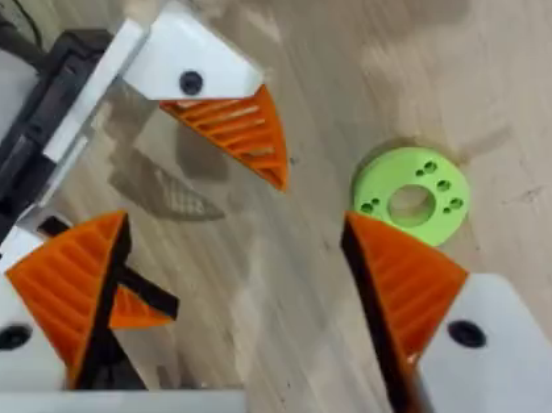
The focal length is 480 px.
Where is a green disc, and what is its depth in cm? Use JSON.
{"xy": [411, 169], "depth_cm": 37.7}
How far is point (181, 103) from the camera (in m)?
0.226
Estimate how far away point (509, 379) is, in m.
0.104
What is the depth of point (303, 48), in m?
0.369
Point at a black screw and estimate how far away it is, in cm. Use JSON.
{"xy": [467, 333], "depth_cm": 11.9}
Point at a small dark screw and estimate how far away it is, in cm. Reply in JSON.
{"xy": [13, 336], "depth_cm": 11.9}
